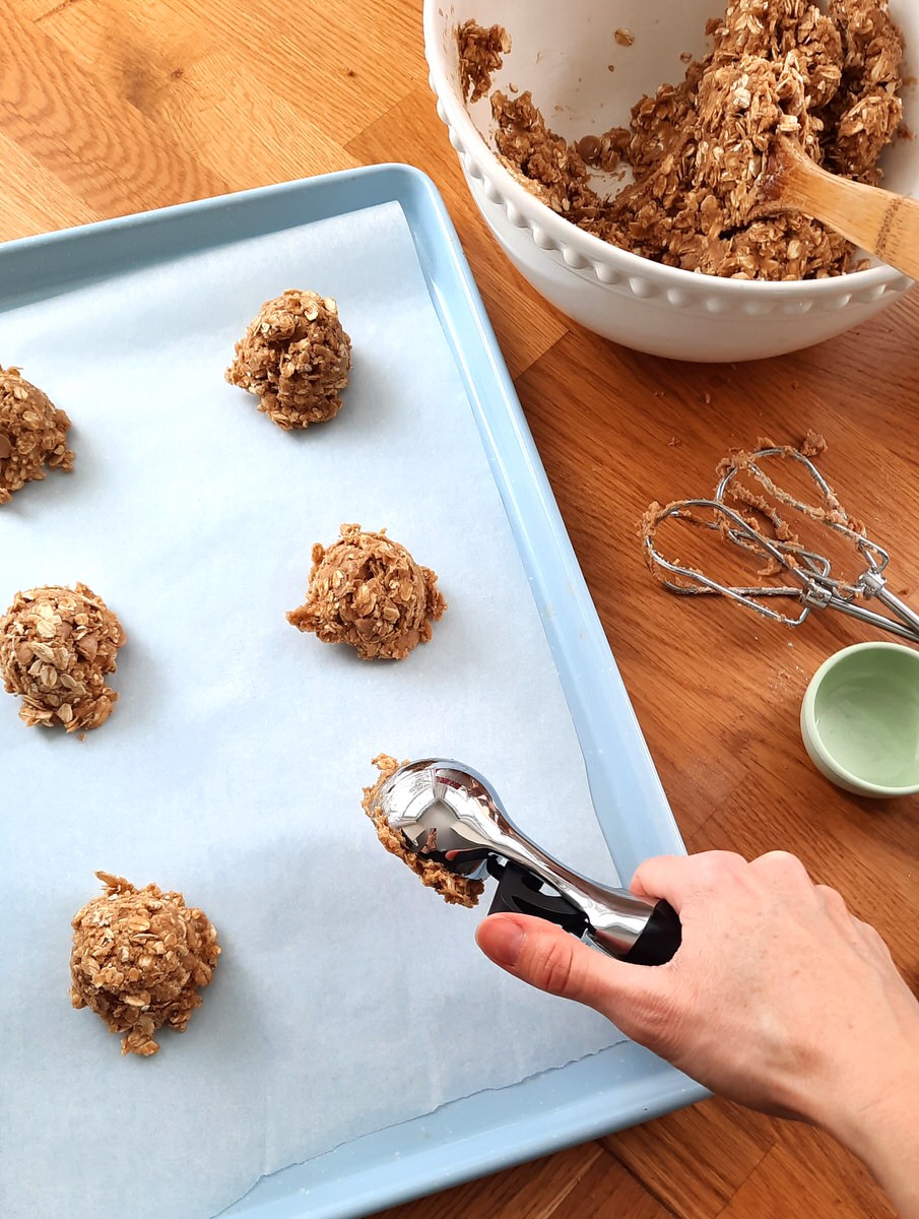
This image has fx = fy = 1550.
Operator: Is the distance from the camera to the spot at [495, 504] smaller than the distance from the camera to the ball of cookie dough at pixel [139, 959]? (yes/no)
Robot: no
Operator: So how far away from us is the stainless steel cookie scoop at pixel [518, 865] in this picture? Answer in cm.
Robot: approx. 45.8 cm
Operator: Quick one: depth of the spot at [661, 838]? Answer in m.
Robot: approx. 0.528 m
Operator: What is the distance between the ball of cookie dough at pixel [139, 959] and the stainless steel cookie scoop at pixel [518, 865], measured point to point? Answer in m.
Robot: approx. 0.128 m
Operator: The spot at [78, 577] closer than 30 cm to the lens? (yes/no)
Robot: no
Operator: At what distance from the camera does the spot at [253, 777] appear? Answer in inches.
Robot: approx. 21.1 in
